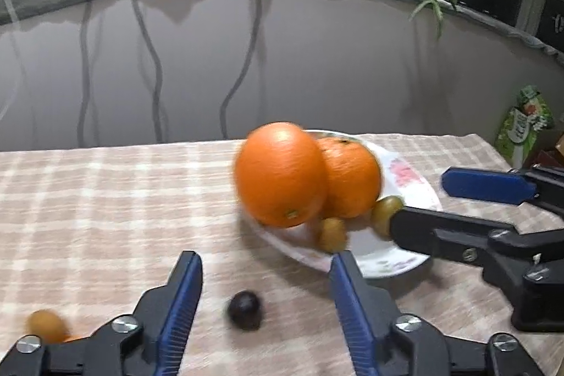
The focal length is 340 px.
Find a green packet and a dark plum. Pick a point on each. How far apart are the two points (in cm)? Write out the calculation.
Green packet: pixel (524, 123), depth ≈ 68.7 cm
Dark plum: pixel (245, 309), depth ≈ 18.9 cm
Difference across the image ≈ 71.2 cm
Depth difference = 68.7 - 18.9 = 49.8 cm
Straight-line distance = √(difference across the image² + depth difference²) = √(71.2² + 49.8²) = 86.9 cm
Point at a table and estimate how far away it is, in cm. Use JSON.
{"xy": [53, 203], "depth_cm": 25.2}
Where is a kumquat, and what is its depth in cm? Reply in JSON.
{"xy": [47, 325], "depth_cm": 15.1}
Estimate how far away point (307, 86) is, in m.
0.560
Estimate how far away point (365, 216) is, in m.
0.288
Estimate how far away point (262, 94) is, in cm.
54.8
